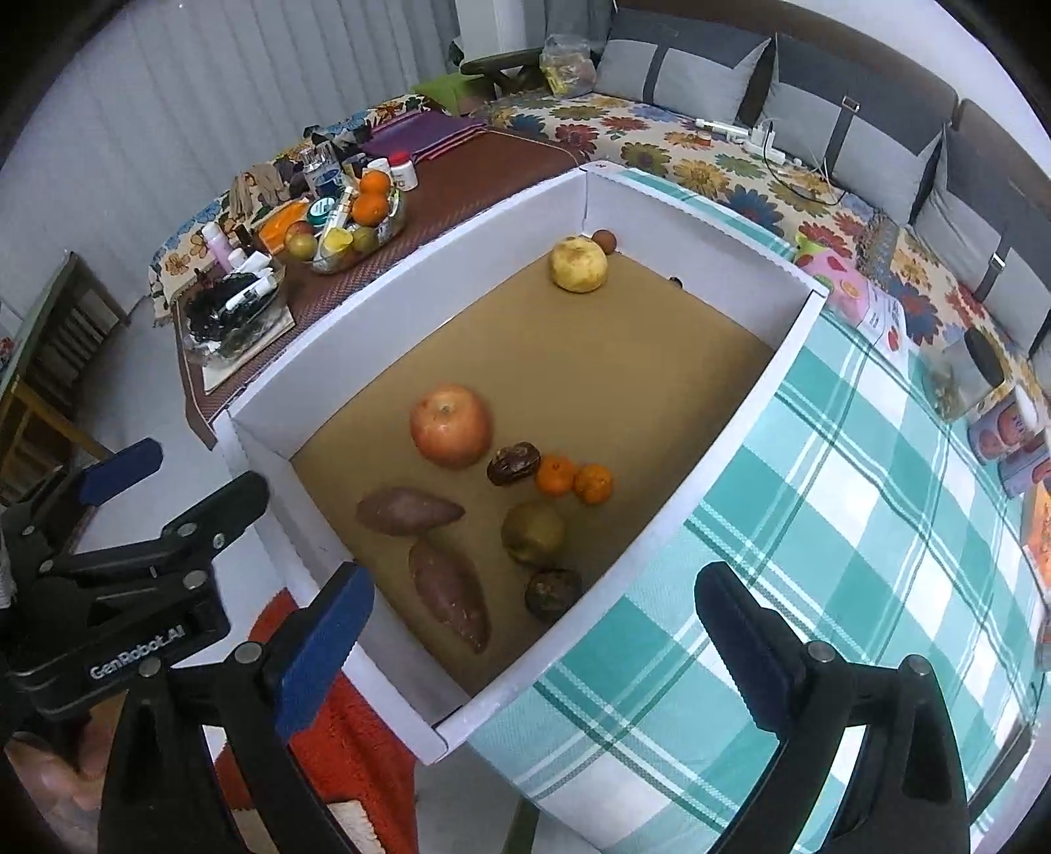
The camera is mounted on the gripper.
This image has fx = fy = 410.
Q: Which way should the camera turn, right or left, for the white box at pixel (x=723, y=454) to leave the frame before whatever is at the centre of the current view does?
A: left
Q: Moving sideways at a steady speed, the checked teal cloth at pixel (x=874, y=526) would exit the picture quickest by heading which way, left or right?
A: right
